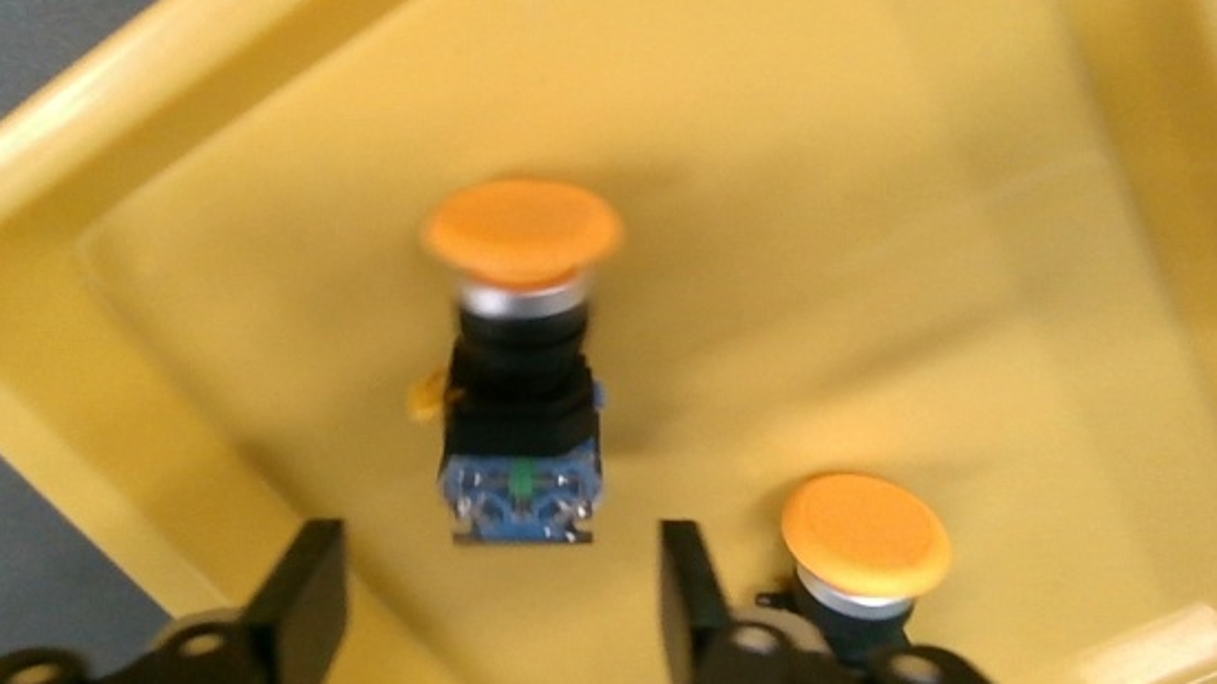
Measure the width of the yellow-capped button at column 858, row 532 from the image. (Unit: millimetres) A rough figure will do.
37 mm
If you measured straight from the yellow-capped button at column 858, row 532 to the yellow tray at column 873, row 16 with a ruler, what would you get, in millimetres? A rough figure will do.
120 mm
